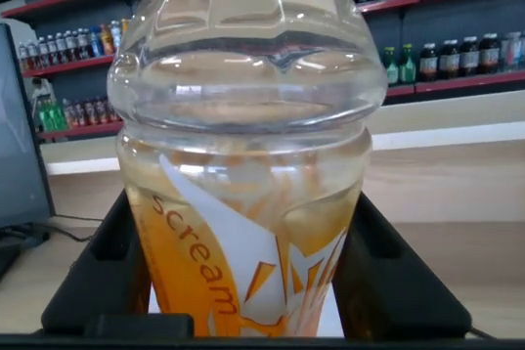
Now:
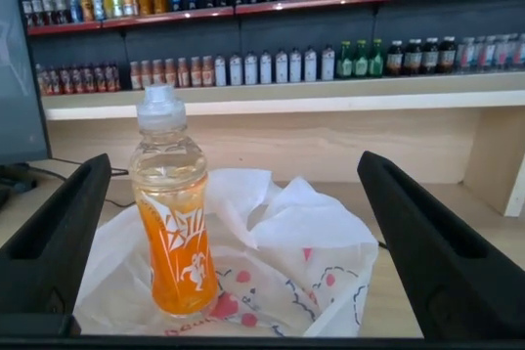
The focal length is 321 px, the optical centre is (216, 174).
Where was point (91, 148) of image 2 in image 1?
[101, 196]
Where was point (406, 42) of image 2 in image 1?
[440, 44]
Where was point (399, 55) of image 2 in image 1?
[433, 58]
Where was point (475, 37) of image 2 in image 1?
[521, 31]
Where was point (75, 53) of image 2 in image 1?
[98, 85]
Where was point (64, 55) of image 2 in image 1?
[87, 88]
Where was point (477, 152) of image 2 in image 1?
out of view
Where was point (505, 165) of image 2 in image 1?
out of view
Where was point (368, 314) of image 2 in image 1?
out of view
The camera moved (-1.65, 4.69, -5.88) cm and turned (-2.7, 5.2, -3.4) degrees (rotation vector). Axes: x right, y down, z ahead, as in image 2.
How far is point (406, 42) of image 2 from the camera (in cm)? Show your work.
Match in image 1: (440, 44)
Lens distortion: small
Without the rotation = (440, 44) rotated by (2.7, -5.2, 3.4) degrees = (410, 46)
Parallax in x = 410 - 406 = 4 px, too small to triangulate
Estimated depth ~ 159.9 cm
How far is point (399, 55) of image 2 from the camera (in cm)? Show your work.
Match in image 1: (433, 58)
Lens distortion: small
Without the rotation = (433, 58) rotated by (2.7, -5.2, 3.4) degrees = (403, 59)
Parallax in x = 403 - 399 = 4 px, too small to triangulate
Estimated depth ~ 162.3 cm
